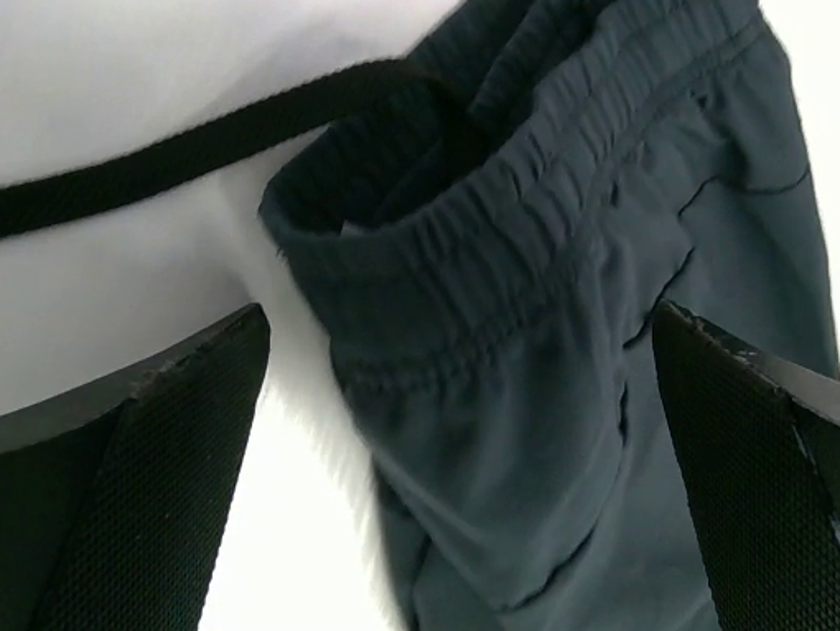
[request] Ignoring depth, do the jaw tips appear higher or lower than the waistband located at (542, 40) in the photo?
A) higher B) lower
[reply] B
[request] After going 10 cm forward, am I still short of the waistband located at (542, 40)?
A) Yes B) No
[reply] B
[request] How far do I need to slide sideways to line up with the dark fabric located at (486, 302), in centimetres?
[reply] Right 0.6 cm.
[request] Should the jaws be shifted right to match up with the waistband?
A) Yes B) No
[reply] A
